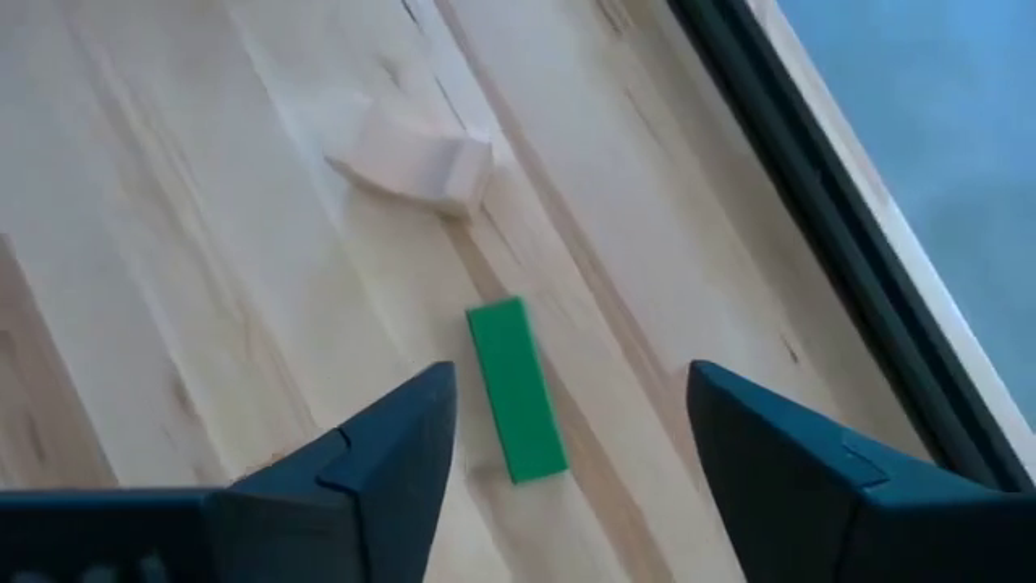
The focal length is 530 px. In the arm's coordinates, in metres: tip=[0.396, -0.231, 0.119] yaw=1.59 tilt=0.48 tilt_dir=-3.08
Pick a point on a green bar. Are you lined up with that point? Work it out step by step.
Green bar: at (517, 389)
Where the gripper would land: (558, 370)
Gap right in the image ≈ -0.018 m
Gap up in the image ≈ -0.008 m
Image right, in the arm's axes = (cos(yaw), sin(yaw)) = (cos(1.59), sin(1.59)) = (-0.019, 1.000)
Image up, in the arm's axes = (-sin(yaw), cos(yaw)) = (-1.000, -0.019)
Move = gap right × image right + gap up × image up = -0.018 × (-0.019, 1.000) + (-0.008) × (-1.000, -0.019) = (0.008, -0.018) m
New position = tip + move = (0.396, -0.231) + (0.008, -0.018) = (0.404, -0.249) m
Length of the move = √(0.008² + (-0.018)²) = 0.01970 m
Lined up (within 0.02 m)? 0.01970 < 0.02, so yes
